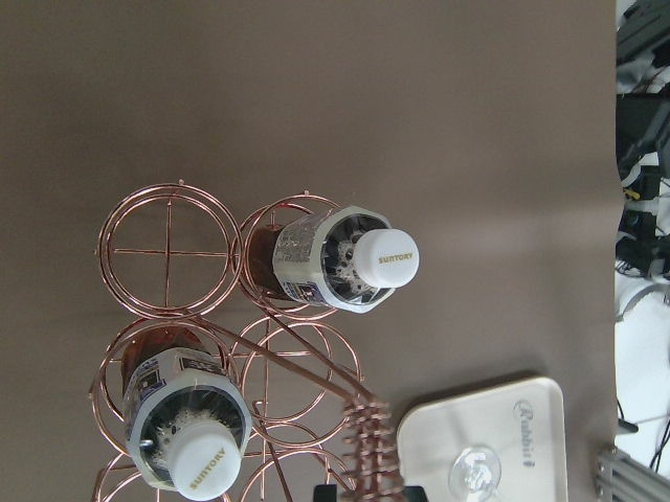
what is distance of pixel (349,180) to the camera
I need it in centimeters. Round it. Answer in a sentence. From the lens, pixel (349,180) is about 51 cm away.
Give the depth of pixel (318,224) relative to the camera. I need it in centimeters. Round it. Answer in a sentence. The depth of pixel (318,224) is 31 cm.
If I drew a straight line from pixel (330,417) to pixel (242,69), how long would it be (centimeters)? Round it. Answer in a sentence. The Euclidean distance from pixel (330,417) to pixel (242,69) measures 37 cm.
